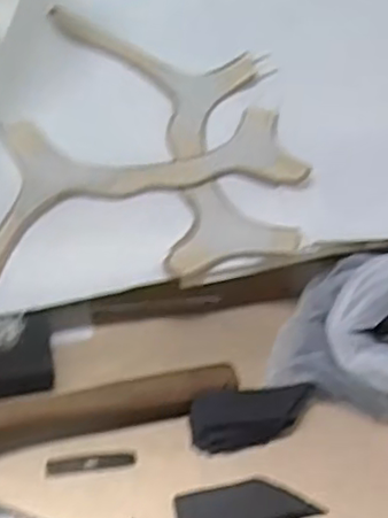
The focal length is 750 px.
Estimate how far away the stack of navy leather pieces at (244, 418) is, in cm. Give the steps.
Opposite edges: (189, 420), (305, 407)
Physical size ≈ 7.3 cm
Size in the image = √((305 - 189)² + (420 - 407)²) = 117 px
Depth = focal length · physical size / size in the image = 750 · 7.3 / 117 = 46.8 cm
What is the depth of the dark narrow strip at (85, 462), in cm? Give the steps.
Opposite edges: (45, 468), (135, 457)
Physical size ≈ 5.4 cm
Size in the image = √((135 - 45)² + (468 - 457)²) = 91 px
Depth = focal length · physical size / size in the image = 750 · 5.4 / 91 = 44.5 cm
